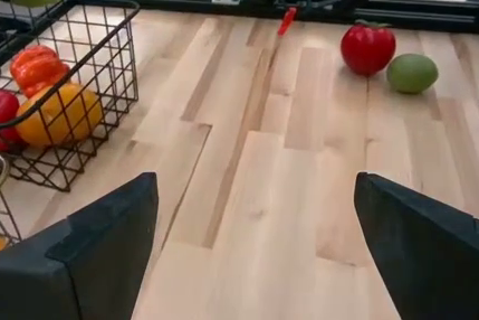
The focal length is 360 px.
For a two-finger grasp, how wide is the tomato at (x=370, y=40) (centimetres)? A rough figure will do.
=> Around 7 cm, I'd say.
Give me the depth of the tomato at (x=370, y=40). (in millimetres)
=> The depth is 462 mm.
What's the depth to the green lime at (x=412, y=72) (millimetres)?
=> It's roughly 439 mm from the lens.
